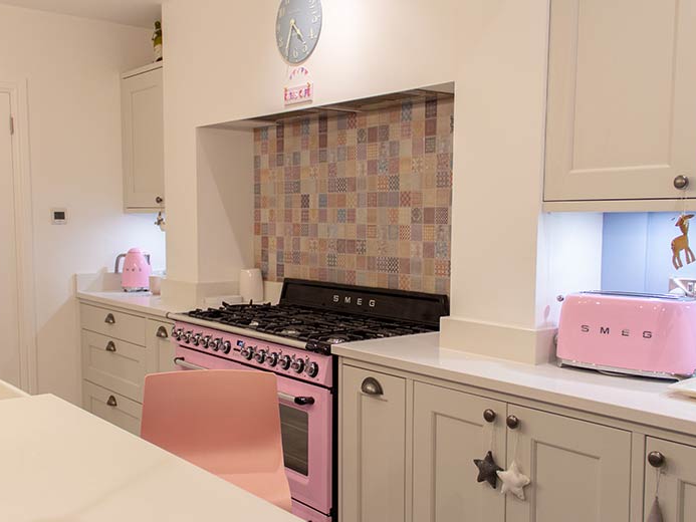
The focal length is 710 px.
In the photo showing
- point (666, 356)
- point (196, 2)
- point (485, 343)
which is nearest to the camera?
point (666, 356)

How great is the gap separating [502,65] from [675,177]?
2.14 feet

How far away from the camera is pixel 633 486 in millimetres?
1659

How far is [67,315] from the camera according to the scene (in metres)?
4.29

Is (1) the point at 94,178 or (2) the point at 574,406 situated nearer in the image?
(2) the point at 574,406

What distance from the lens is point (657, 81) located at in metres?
1.86

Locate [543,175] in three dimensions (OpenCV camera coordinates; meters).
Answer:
(0.58, -0.26, 2.13)

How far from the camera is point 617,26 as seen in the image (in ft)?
6.33

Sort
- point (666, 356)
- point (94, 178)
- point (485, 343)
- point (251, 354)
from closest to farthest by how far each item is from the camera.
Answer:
point (666, 356) < point (485, 343) < point (251, 354) < point (94, 178)

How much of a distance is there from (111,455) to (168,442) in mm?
573

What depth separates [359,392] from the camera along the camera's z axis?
7.85 ft

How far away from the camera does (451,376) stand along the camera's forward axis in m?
2.05

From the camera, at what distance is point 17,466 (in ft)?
4.36

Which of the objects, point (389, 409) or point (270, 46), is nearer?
point (389, 409)

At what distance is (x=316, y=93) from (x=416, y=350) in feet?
3.84

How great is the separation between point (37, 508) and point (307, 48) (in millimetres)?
2204

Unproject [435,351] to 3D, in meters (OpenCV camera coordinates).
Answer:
(0.29, 0.30, 2.34)

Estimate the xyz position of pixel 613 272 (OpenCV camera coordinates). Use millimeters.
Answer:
(859, 37, 2325)

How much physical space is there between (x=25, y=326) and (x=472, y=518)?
309 centimetres

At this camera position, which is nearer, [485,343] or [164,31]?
[485,343]

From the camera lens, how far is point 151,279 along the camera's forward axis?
4.22 m

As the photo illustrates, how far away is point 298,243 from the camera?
3585 millimetres

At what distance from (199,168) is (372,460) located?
1.92m
